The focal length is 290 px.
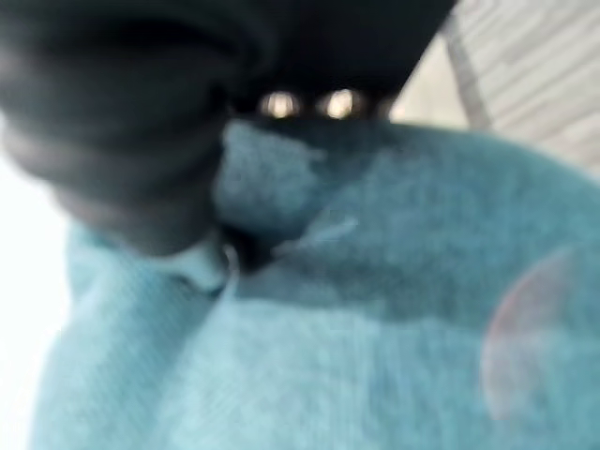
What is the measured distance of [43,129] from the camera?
0.146 ft

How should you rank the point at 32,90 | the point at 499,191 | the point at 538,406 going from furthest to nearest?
1. the point at 499,191
2. the point at 538,406
3. the point at 32,90

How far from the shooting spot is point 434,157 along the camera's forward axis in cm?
8.5

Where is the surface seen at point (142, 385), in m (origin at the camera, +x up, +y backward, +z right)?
(-0.040, -0.080, -0.039)

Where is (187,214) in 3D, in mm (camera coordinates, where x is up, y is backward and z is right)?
(6, -66, -22)

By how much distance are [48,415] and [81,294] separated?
33 millimetres

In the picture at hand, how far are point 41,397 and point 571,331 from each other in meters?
0.135

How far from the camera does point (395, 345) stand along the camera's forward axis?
70 mm

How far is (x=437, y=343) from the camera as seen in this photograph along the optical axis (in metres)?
0.070

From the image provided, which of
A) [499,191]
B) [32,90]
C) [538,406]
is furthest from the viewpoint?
[499,191]

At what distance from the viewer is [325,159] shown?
0.088 meters

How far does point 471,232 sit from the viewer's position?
0.261 ft

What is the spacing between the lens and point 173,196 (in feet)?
0.196

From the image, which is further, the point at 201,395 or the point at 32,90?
the point at 201,395

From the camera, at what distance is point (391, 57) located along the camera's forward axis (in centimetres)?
8.3

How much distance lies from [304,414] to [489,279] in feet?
0.186

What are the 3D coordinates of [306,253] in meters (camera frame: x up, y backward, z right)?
(-0.004, -0.087, 0.006)

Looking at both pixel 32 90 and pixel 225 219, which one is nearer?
pixel 32 90

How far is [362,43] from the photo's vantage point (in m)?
0.077

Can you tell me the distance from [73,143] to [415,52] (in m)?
0.086

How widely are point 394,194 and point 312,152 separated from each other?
0.027 m

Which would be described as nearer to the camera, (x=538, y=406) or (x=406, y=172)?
(x=538, y=406)

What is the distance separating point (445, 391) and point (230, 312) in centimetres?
5.6
